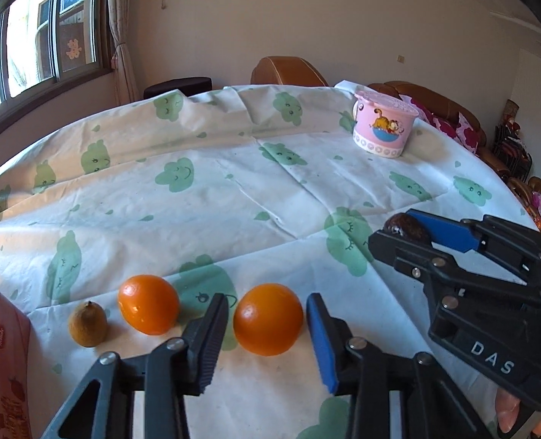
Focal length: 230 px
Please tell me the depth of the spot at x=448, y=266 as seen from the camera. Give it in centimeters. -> Approximately 7.9 cm.
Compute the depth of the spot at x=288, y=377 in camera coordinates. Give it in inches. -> It's roughly 4.0 in from the lens.
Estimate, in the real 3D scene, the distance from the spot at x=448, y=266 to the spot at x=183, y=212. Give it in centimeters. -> They're about 19.1 cm apart.
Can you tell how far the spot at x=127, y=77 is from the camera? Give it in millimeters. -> It's roughly 1531 mm from the lens.
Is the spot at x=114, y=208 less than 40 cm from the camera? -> Yes
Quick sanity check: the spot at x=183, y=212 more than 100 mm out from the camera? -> Yes
